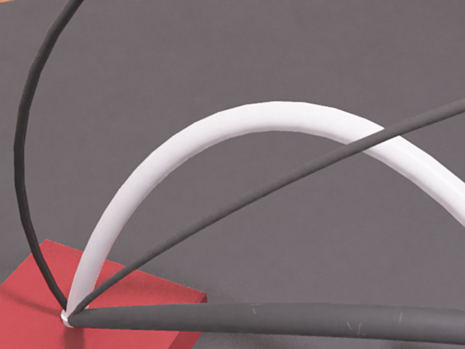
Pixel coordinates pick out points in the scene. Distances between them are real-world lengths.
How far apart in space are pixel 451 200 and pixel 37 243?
0.703 feet

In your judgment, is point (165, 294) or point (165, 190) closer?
point (165, 294)

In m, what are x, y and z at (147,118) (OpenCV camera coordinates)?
(-0.071, -0.046, 0.657)

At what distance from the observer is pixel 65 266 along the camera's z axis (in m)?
0.48

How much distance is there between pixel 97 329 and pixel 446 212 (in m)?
0.25

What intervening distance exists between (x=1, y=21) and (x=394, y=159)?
2.037 feet

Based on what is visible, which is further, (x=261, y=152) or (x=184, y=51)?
(x=184, y=51)

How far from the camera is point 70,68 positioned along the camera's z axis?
0.73 meters

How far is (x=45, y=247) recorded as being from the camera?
1.640 feet

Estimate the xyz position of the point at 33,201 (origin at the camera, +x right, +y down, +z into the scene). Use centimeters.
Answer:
(-14.7, 2.0, 58.2)

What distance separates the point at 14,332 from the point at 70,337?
0.03 m

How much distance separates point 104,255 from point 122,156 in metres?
0.23

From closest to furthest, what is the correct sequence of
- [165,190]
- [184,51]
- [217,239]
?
[217,239] < [165,190] < [184,51]

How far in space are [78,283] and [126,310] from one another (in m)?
0.09

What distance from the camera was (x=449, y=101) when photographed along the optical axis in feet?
2.12

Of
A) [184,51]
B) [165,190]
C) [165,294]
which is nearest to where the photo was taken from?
[165,294]

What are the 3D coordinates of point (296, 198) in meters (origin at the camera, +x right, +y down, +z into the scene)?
(0.046, 0.017, 0.565)

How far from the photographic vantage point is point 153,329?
0.31 metres

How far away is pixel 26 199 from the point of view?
0.38 metres

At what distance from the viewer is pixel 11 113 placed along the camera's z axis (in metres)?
0.68

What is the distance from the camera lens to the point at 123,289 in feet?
1.53

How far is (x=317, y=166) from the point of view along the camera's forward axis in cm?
24.4
